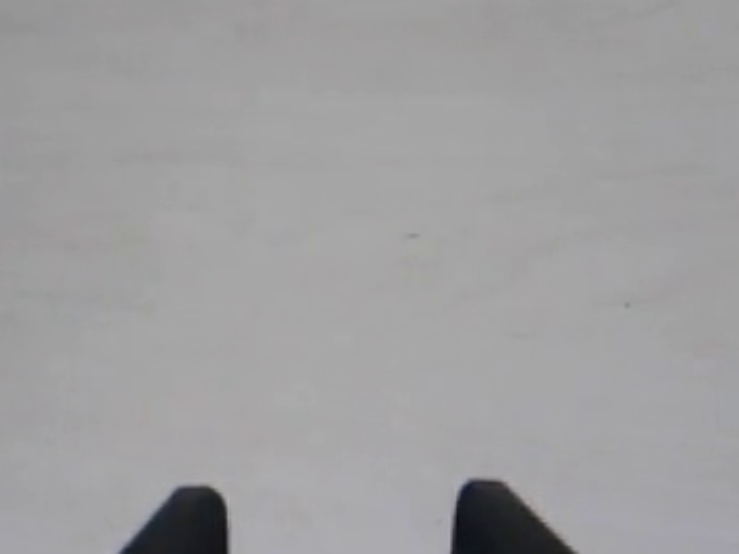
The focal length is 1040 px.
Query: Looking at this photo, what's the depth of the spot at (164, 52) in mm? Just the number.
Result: 320
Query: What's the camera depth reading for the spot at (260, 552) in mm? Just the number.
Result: 251
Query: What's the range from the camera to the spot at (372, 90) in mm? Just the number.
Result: 311
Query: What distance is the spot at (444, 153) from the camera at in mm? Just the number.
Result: 300
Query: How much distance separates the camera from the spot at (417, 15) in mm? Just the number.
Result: 322
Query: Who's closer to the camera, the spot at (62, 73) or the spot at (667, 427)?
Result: spot at (667, 427)
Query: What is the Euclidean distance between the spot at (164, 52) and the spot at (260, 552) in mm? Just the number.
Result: 156
